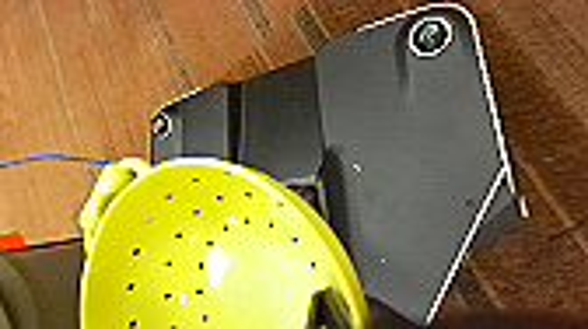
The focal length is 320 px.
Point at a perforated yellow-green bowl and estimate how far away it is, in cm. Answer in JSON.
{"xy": [215, 250], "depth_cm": 15.6}
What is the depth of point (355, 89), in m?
0.46
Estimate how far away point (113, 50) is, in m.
1.23
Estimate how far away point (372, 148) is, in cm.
43.9
